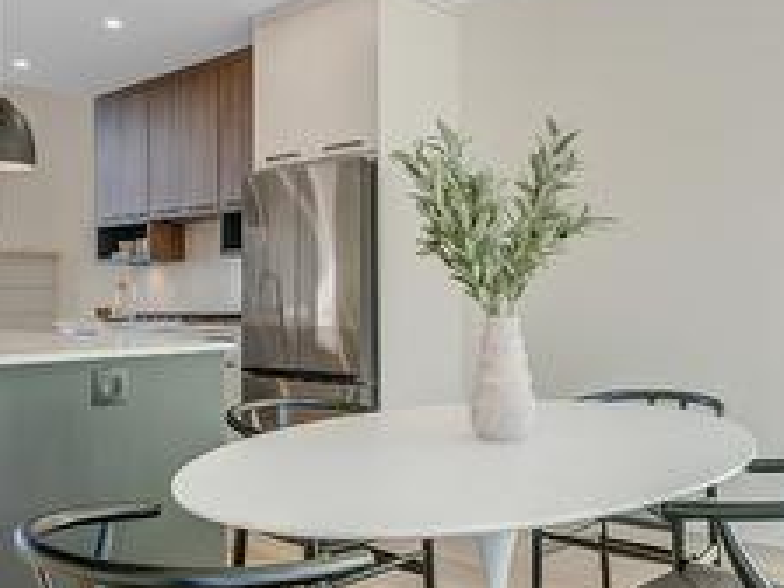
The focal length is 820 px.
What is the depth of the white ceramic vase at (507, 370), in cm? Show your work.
Edge pixels: (502, 314), (501, 441)
Actual size ≈ 29.8 cm
Size in pixels = √((502 − 501)² + (441 − 314)²) = 127 px
Depth = focal length × actual size ÷ size in pixels = 820 × 29.8 ÷ 127 = 192.4 cm
